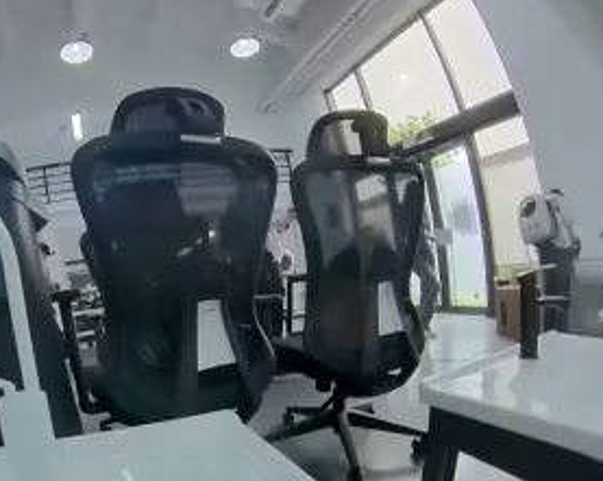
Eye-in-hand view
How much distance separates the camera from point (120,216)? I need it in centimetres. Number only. 64
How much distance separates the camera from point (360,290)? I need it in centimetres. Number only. 110
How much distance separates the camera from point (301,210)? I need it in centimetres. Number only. 104
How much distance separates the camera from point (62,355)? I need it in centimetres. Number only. 50
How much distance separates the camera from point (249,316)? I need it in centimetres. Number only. 86
